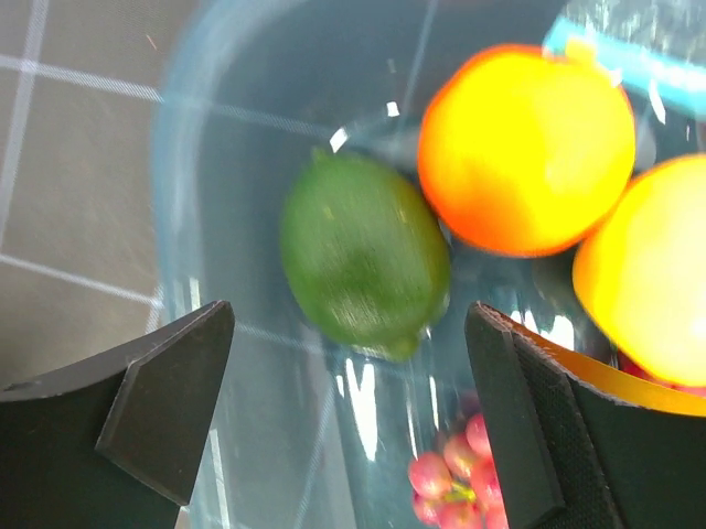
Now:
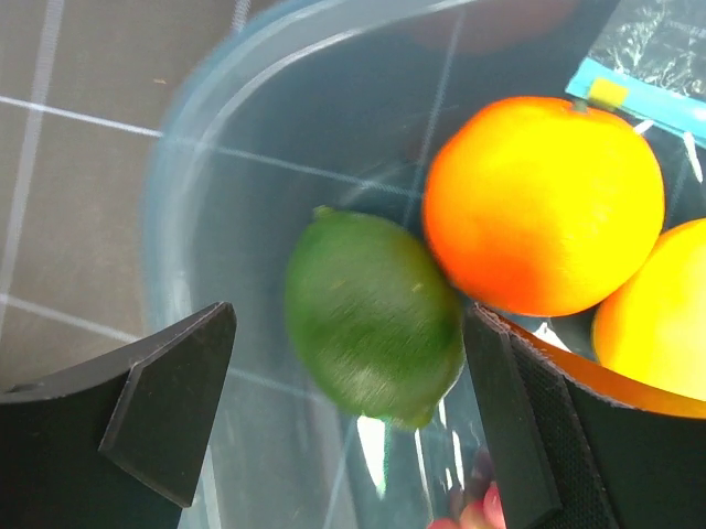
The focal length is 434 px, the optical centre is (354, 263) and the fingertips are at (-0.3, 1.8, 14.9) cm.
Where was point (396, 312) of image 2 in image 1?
[388, 254]
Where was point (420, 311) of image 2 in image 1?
[411, 252]
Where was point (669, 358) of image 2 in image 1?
[643, 295]
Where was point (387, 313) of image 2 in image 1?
[380, 256]
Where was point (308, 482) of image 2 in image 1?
[301, 434]
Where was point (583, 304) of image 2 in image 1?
[564, 243]
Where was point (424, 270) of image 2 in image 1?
[415, 213]
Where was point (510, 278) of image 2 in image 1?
[497, 219]
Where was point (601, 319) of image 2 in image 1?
[581, 257]
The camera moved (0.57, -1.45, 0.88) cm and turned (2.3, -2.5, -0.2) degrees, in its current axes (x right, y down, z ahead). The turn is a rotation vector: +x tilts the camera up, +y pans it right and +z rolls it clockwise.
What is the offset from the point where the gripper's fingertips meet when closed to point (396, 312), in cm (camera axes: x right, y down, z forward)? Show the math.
Match in image 1: (388, 254)
Lens distortion: small
Without the rotation = (388, 254) rotated by (-2.3, 2.5, 0.2) degrees = (407, 272)
Disparity in y = 272 - 312 = -40 px
Pixels from centre = 272 - 263 = 9 px
Depth = (focal length × move down - pixels from centre × move ahead) / disparity = (434 × (-1.45) - 9 × 0.88) / (-40) = (-629.3 - 7.92) / (-40) = -637.22 / (-40) = 15.9 cm
Right of the camera = (x - centre x) × depth / focal length = (396 - 354) × 15.9 / 434 = 1.5 cm
Down from the camera = (y - centre y) × depth / focal length = (312 - 263) × 15.9 / 434 = 1.8 cm
Offset = (right, down, depth) - fingertips = (1.5, 1.8, 15.9) - (-0.3, 1.8, 14.9) = (1.8, 0.0, 1.0) cm
Between the fingers? maybe
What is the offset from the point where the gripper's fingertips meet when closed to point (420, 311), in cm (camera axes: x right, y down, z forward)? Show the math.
Match in image 1: (411, 252)
Lens distortion: small
Without the rotation = (411, 252) rotated by (-2.3, 2.5, 0.2) degrees = (430, 270)
Disparity in y = 270 - 311 = -41 px
Pixels from centre = 270 - 263 = 7 px
Depth = (focal length × move down - pixels from centre × move ahead) / disparity = (434 × (-1.45) - 7 × 0.88) / (-41) = (-629.3 - 6.16) / (-41) = -635.46 / (-41) = 15.5 cm
Right of the camera = (x - centre x) × depth / focal length = (420 - 354) × 15.5 / 434 = 2.4 cm
Down from the camera = (y - centre y) × depth / focal length = (311 - 263) × 15.5 / 434 = 1.7 cm
Offset = (right, down, depth) - fingertips = (2.4, 1.7, 15.5) - (-0.3, 1.8, 14.9) = (2.7, -0.1, 0.6) cm
Between the fingers? maybe
